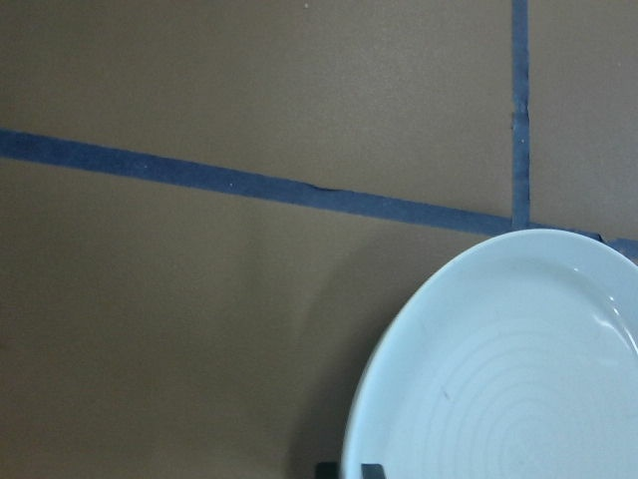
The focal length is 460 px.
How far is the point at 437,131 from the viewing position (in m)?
0.213

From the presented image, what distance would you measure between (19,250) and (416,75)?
17.6 centimetres

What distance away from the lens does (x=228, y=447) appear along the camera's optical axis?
17.0 centimetres

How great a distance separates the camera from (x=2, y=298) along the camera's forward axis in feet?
0.506

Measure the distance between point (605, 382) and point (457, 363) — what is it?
0.270ft

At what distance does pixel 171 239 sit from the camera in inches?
6.73

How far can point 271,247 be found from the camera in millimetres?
184

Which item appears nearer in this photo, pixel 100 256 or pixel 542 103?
pixel 100 256

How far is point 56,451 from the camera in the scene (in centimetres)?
15.4

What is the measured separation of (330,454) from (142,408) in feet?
0.239

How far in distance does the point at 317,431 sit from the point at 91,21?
0.178 metres

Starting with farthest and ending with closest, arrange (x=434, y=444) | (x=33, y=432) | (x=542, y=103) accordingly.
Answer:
(x=542, y=103) > (x=434, y=444) > (x=33, y=432)

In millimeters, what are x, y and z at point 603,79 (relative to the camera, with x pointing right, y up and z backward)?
(150, 86, -243)

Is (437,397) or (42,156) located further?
(437,397)

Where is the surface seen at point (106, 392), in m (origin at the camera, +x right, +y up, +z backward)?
(-0.074, -0.052, -0.161)

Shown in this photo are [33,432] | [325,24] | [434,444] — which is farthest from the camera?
[325,24]

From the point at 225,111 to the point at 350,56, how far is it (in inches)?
2.47

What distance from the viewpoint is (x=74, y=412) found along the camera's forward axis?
15.7 centimetres

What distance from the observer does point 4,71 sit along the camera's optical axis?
162mm

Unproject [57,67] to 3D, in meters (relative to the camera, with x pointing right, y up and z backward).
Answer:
(-0.095, 0.063, -0.167)

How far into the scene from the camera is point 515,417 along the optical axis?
0.646 feet

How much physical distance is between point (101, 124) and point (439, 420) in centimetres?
17.2

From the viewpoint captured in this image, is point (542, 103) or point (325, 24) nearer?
point (325, 24)
